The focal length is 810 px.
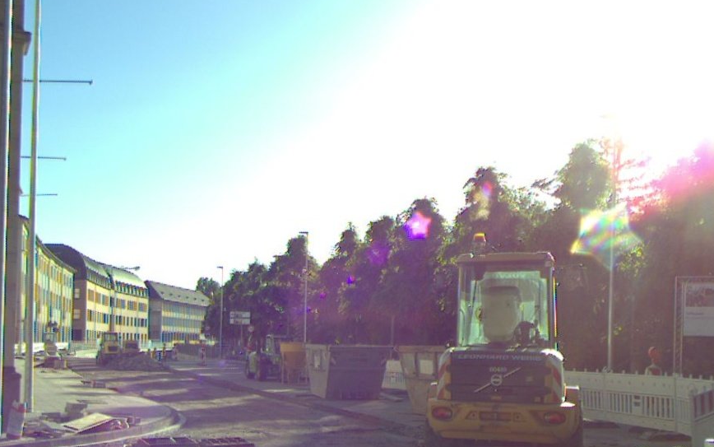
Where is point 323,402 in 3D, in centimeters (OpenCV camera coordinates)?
(-88, 452, 2089)

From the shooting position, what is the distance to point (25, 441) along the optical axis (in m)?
10.8

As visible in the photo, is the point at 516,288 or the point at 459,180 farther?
the point at 459,180

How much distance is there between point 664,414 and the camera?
47.9 ft

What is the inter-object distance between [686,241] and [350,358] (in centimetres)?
1380

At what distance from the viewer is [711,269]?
1010 inches

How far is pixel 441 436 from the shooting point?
10.0 m

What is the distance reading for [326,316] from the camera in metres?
69.8

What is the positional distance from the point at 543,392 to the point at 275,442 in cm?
504

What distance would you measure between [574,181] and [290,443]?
28303 mm

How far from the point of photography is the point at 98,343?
58069 mm

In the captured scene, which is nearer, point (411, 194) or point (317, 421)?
point (317, 421)

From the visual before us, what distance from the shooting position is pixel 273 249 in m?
77.7

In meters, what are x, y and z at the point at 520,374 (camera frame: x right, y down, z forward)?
(1.83, 1.65, 9.30)

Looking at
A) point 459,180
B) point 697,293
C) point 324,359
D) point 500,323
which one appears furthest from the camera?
point 459,180

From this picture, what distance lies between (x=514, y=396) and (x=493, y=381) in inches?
10.8

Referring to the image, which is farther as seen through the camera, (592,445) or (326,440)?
(326,440)

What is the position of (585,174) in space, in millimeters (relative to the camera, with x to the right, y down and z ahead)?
(9920, -1914, 37709)

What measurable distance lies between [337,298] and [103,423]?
43.7m

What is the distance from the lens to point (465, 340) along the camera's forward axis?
9.94 metres

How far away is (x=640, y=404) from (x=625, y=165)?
58.3m

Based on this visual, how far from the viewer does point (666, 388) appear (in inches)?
574

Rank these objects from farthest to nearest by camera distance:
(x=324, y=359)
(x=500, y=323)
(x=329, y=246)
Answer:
(x=329, y=246), (x=324, y=359), (x=500, y=323)
